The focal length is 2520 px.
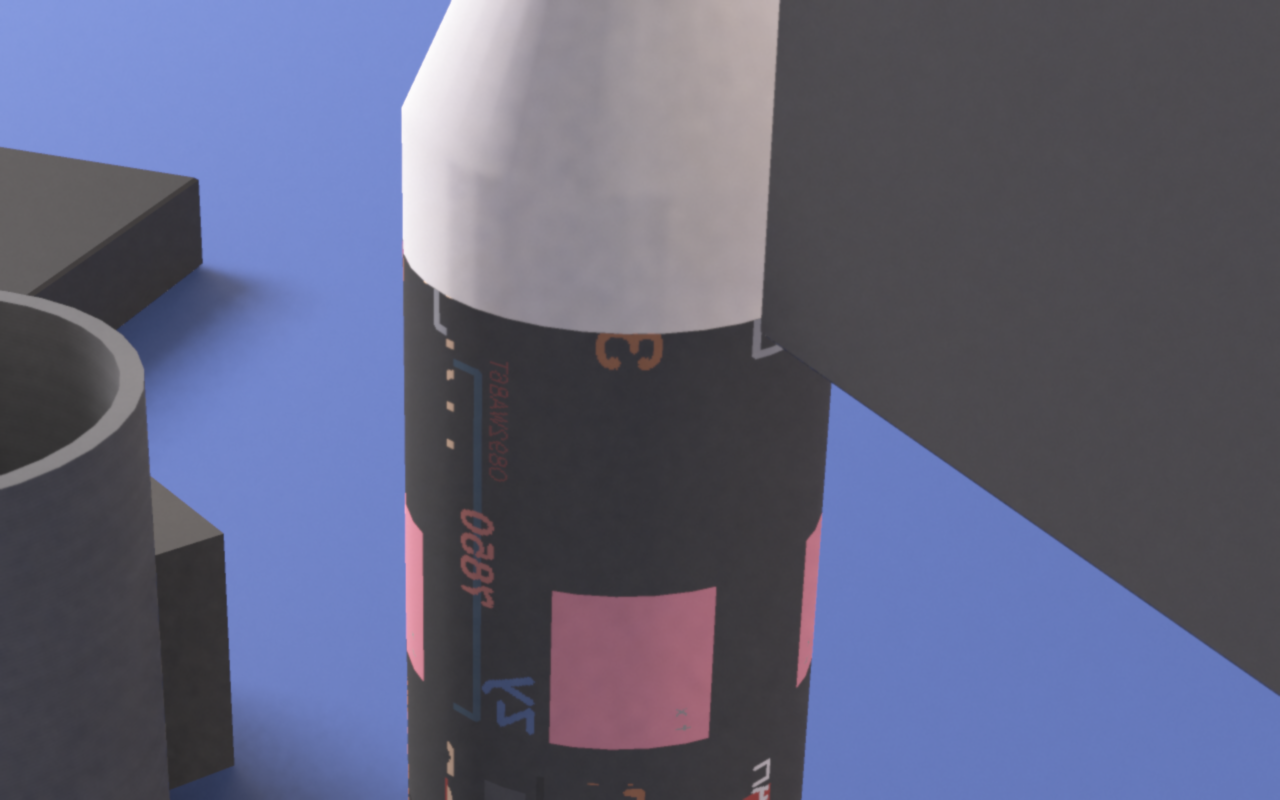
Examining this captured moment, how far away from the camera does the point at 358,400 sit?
549mm

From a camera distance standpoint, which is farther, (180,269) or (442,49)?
(180,269)

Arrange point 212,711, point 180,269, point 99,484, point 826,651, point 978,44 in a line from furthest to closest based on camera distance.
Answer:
point 180,269 > point 826,651 > point 212,711 > point 99,484 > point 978,44

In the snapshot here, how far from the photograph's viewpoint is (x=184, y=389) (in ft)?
1.807

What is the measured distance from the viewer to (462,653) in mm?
345

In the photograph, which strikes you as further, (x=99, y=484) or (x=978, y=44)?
(x=99, y=484)

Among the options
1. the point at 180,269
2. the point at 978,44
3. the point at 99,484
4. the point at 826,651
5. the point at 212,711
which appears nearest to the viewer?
the point at 978,44

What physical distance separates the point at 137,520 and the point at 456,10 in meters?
0.076

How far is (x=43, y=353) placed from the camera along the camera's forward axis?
0.338 meters

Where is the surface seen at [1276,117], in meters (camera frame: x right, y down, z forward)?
(0.055, -0.025, 0.219)

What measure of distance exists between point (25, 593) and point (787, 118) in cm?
10.5

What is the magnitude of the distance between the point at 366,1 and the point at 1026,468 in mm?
581

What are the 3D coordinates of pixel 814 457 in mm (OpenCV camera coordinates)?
(24, 8, 342)

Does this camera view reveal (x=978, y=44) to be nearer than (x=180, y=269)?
Yes

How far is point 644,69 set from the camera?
30.7 centimetres

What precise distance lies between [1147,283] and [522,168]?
0.315 feet

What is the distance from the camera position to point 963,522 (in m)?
0.507

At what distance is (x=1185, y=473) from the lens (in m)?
0.239

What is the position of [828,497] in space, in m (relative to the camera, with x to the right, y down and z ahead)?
(0.039, 0.020, 0.515)

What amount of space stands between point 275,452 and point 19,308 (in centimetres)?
19.0

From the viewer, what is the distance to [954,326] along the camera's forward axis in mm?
268

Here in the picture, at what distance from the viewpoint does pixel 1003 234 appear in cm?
25.7

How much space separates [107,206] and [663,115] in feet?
0.997
